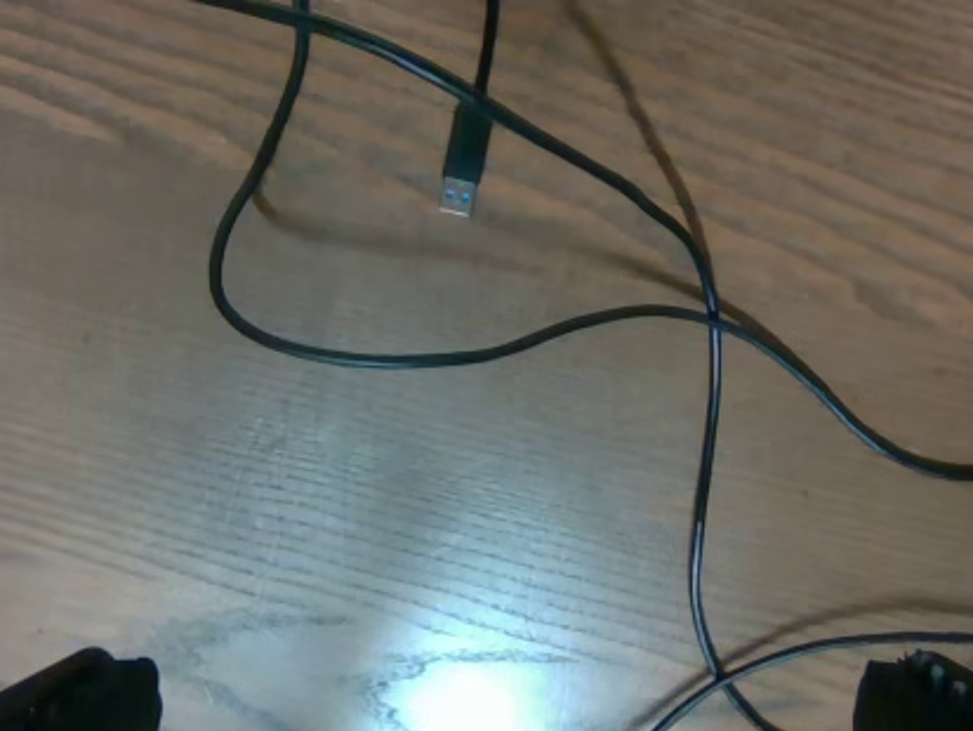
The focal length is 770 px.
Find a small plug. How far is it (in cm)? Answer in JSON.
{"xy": [472, 126], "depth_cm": 29.7}
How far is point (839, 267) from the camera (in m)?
0.316
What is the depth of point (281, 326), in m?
0.314
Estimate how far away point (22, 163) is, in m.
0.296
